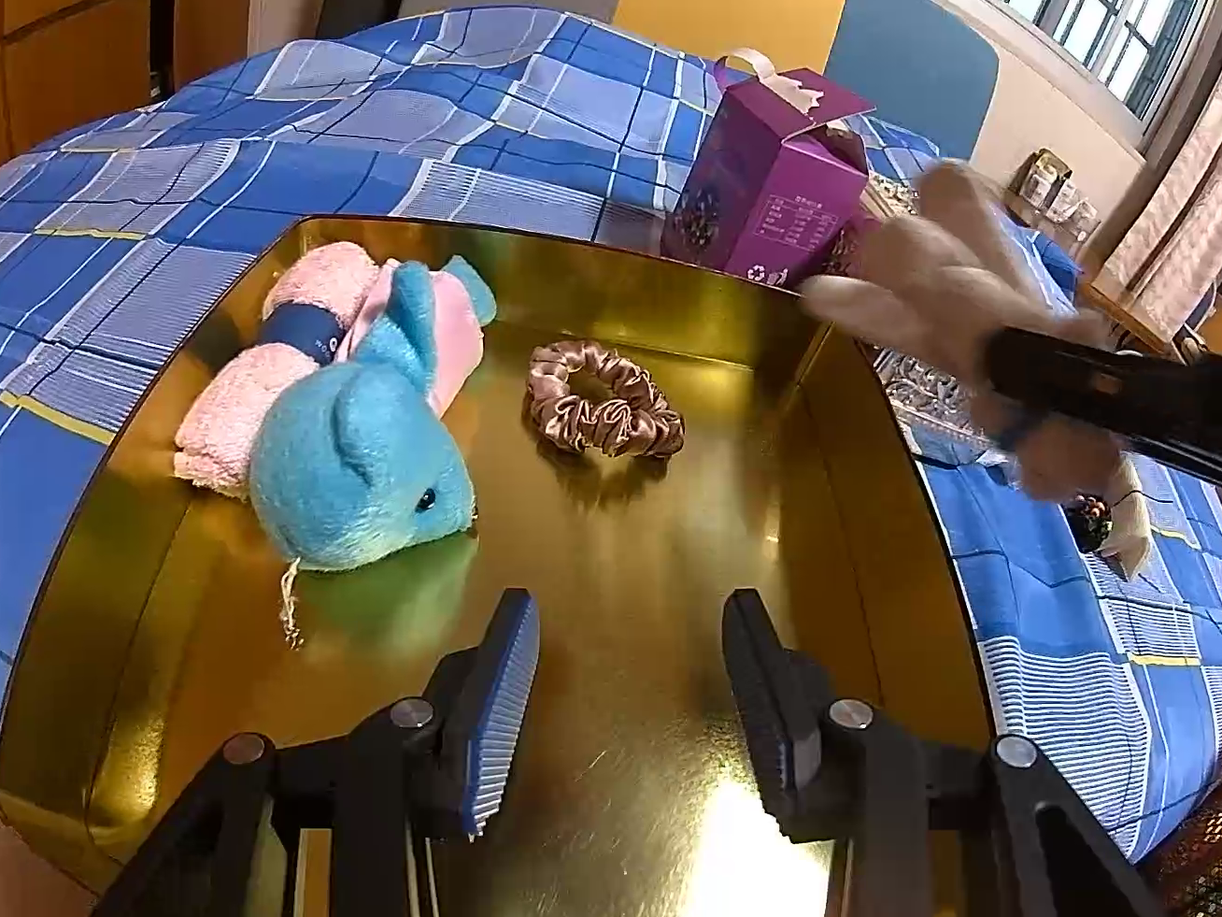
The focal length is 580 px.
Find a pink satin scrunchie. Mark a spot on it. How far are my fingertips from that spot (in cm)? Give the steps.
Where the fingertips would meet: at (627, 601), depth ≈ 13.1 cm
Pink satin scrunchie: at (605, 402), depth ≈ 24.2 cm
Forward = object depth − fingertip depth = 24.2 − 13.1 = 11.1 cm
Right of the fingertips ≈ -0.9 cm
Down from the fingertips ≈ -5.5 cm
Straight-line distance = √(forward² + right² + down²) = √(11.1² + (-0.9)² + (-5.5)²) = 12.4 cm
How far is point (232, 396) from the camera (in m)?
0.17
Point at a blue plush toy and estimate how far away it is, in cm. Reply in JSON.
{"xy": [362, 453], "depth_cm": 13.6}
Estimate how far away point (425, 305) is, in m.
0.17
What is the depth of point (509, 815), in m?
0.14
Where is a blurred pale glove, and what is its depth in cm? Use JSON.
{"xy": [951, 276], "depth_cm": 14.7}
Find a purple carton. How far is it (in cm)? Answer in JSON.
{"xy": [769, 192], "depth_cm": 26.2}
